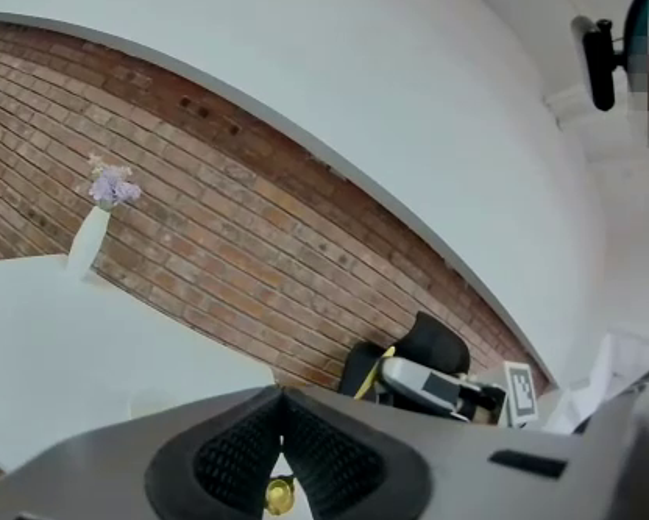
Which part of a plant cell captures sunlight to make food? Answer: The chloroplast
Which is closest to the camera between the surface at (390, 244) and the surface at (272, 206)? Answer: the surface at (272, 206)
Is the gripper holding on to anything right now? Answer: It doesn't look like it's gripping anything, though a small yellow, round object is visible just between its fingers.
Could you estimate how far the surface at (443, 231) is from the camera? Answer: 82.9 centimeters
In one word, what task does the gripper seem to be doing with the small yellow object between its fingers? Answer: Grasping
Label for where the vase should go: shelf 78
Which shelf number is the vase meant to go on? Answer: The vase is meant to go on shelf 78.
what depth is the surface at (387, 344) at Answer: 96.0 centimeters
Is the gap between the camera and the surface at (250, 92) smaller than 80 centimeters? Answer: yes
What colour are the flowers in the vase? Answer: Pale purple and cream
